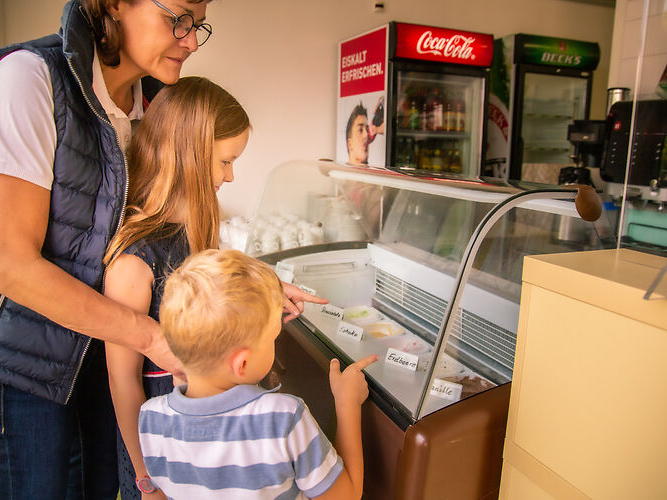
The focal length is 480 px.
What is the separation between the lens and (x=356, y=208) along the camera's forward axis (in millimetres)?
2245

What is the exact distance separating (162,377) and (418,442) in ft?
2.20

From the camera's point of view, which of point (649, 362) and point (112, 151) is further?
point (112, 151)

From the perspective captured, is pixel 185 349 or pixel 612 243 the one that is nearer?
pixel 185 349

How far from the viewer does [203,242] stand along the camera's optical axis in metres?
1.29

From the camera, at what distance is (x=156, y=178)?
1.22 meters

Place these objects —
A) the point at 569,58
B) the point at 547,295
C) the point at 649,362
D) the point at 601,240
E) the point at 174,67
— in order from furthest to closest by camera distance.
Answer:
the point at 569,58 → the point at 601,240 → the point at 174,67 → the point at 547,295 → the point at 649,362

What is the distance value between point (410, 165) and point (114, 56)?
11.5 feet

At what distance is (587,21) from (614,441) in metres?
6.13

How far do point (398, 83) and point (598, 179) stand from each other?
2.69 m

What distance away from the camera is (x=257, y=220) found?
2.33 m

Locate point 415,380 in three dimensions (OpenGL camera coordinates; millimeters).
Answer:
(215, -344, -1280)

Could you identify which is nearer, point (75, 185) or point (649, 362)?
point (649, 362)

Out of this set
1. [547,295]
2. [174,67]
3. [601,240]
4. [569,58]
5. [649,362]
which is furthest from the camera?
[569,58]

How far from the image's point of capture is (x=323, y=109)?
445cm

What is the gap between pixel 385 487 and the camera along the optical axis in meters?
1.17

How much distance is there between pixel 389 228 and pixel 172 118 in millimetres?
1162

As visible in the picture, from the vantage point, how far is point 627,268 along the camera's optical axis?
37.9 inches

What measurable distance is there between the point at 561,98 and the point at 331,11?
269 centimetres

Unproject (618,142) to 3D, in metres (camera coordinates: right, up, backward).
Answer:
(1.84, 0.69, -3.16)

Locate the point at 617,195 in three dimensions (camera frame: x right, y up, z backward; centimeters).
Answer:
(193, 37, -333)

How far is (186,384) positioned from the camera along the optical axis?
104 centimetres

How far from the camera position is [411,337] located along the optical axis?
62.5 inches
